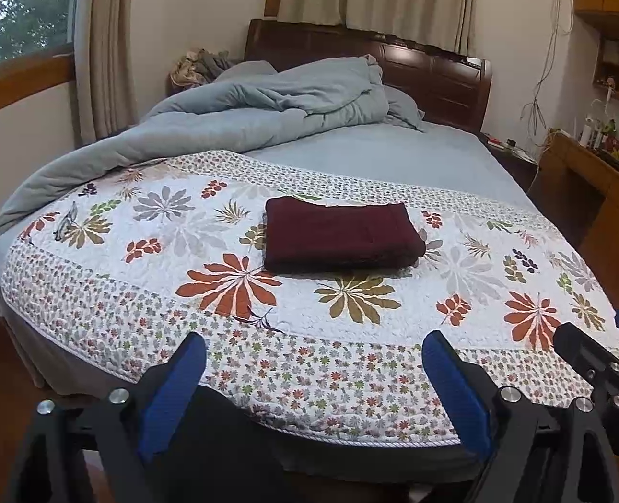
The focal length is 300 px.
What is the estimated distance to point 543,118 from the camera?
1676mm

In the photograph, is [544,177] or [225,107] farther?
[544,177]

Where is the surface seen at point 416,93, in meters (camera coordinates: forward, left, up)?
(1.775, -0.756, 1.127)

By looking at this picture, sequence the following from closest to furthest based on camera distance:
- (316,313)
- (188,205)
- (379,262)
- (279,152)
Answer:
(316,313)
(379,262)
(188,205)
(279,152)

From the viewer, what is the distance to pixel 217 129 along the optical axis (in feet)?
3.071

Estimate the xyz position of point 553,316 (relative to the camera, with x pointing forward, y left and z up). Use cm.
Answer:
(46.5, -53.0, -14.0)

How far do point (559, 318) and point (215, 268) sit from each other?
732mm

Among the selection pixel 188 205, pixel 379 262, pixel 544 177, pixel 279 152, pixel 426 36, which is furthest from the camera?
pixel 544 177

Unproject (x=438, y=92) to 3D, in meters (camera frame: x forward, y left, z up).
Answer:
(1.734, -0.921, 1.142)

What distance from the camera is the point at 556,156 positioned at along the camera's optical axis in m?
1.653

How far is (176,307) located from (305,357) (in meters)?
0.219

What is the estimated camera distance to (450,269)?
22.75 inches

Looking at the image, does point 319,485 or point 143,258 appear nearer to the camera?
point 143,258

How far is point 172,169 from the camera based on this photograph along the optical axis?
805 millimetres

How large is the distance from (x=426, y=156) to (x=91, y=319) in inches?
51.35

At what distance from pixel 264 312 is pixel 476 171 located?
45.39 inches

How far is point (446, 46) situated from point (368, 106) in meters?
0.960

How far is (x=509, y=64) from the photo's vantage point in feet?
5.003

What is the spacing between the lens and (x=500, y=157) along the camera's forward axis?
67.27 inches

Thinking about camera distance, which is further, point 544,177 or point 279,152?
point 544,177

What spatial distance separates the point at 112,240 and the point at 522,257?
0.978 m

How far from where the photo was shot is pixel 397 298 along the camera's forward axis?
50.4cm

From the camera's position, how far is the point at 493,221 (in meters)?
0.758
